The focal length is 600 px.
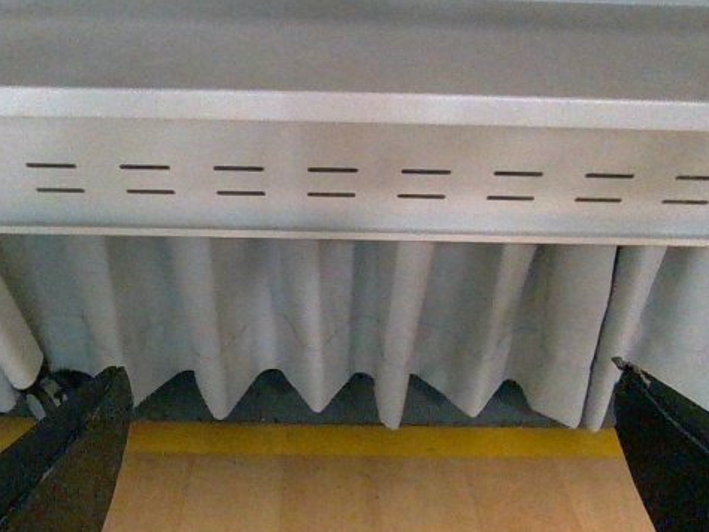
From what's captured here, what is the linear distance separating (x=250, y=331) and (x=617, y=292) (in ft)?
1.458

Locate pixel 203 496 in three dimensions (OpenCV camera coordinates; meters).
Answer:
(-0.182, 0.278, 0.713)

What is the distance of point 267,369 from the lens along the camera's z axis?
2.759 feet

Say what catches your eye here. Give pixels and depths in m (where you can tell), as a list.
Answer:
- wooden floor (367, 523): 0.709 m
- caster (50, 393)

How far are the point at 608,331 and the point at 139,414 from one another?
0.602m

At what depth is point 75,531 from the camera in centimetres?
7.9

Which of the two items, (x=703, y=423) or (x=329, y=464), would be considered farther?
(x=329, y=464)

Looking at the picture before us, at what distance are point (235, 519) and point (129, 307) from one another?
284mm

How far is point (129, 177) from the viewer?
48.6 centimetres

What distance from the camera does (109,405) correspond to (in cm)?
8.8

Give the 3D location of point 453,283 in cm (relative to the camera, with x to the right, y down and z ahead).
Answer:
(12.2, 2.1, 76.3)

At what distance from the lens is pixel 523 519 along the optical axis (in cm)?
72.8

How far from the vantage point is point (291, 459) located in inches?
30.11

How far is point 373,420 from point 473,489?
153 mm

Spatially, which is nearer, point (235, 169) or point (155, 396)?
point (235, 169)

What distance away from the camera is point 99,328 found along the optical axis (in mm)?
683

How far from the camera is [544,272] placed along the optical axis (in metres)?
0.746
